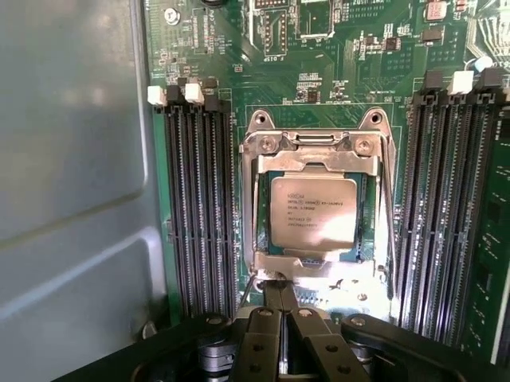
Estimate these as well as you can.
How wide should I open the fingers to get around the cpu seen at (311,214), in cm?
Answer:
Roughly 4.3 centimeters
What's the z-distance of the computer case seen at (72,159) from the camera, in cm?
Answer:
Roughly 12.9 centimeters
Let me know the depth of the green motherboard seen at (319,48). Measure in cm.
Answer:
Roughly 14.9 centimeters
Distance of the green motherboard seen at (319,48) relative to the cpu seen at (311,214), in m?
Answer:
Roughly 0.080 meters
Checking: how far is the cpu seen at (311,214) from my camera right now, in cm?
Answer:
Roughly 15.9 centimeters
